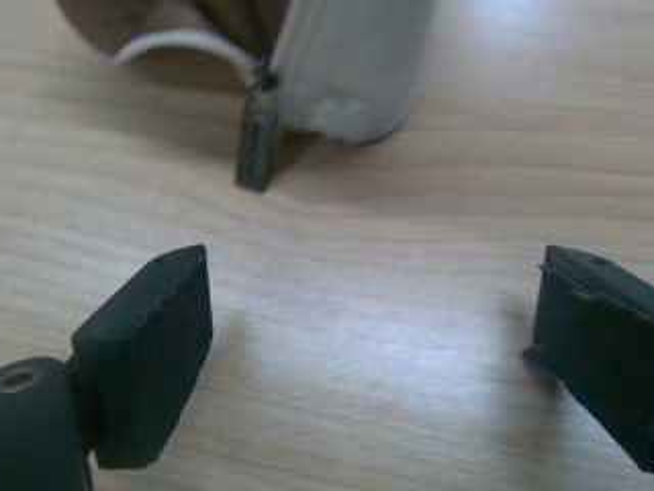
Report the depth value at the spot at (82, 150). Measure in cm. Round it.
I'd estimate 14 cm.

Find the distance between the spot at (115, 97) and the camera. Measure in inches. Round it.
I'd estimate 6 in.

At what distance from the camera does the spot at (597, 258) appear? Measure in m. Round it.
I'd say 0.08 m.

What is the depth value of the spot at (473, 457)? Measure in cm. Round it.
Its depth is about 10 cm.

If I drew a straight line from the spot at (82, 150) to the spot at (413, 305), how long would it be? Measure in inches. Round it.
That's roughly 5 in.

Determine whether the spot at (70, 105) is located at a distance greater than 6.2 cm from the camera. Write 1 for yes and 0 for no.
1

